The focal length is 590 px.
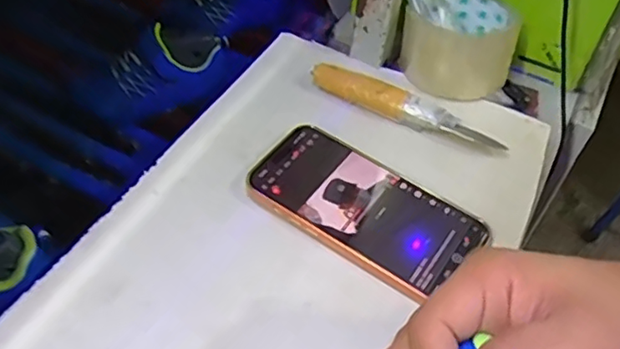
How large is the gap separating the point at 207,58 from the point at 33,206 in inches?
7.83

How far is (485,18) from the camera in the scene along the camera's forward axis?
52.6 cm

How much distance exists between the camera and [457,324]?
0.236 metres

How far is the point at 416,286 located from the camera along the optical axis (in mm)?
376

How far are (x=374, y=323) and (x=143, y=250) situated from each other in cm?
15.9

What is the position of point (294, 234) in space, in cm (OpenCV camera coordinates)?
(-1.1, 4.1, 40.5)

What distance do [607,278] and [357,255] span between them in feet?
0.565

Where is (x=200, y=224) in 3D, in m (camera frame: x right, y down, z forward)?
(-0.076, 0.034, 0.410)

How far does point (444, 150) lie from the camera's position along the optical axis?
46.5 cm

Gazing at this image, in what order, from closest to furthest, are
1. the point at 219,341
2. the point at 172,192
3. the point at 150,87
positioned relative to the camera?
the point at 219,341, the point at 172,192, the point at 150,87

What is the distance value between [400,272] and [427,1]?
0.239 meters

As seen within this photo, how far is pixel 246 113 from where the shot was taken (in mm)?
473

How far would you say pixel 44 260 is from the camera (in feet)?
1.303

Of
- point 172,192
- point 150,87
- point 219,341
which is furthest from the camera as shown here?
point 150,87

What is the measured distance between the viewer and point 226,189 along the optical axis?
16.78 inches

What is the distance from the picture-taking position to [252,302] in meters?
0.375

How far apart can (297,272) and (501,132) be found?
0.208 m

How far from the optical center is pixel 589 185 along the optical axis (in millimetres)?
1711

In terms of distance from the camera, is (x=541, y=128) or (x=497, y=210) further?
(x=541, y=128)

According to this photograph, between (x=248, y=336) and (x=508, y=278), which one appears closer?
(x=508, y=278)

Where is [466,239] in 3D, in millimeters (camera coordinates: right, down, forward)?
(106, 44, 401)

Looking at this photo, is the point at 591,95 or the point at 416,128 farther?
the point at 591,95

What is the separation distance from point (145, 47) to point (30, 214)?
6.87 inches
